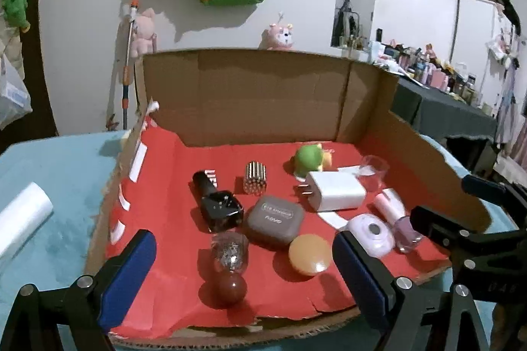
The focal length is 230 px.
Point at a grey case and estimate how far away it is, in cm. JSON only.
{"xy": [273, 221], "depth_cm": 20.1}
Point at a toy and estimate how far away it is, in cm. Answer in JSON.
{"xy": [144, 38], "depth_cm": 95.2}
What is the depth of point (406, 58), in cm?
111.0
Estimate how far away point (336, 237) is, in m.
0.104
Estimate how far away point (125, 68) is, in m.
1.008
